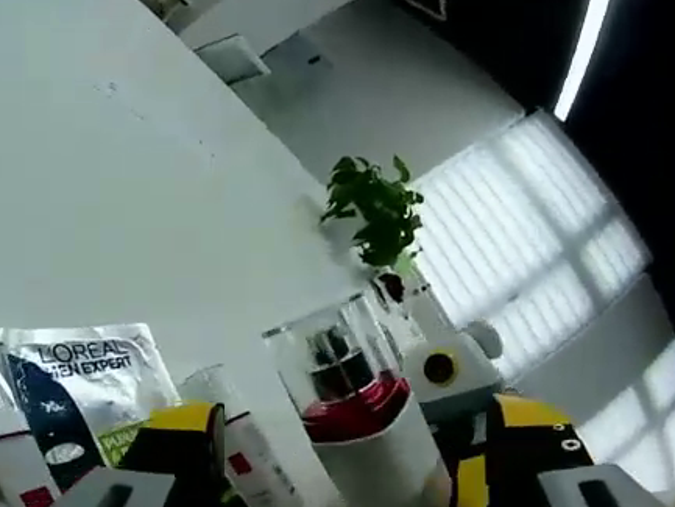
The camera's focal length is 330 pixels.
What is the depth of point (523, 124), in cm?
251.1
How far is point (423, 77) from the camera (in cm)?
276.2
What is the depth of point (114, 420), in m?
0.125
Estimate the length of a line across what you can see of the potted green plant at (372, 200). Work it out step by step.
Actual size ≈ 36.1 cm
Edge pixels: (335, 165), (414, 240)
Apparent size = √((414 - 335)² + (240 - 165)²) = 109 px
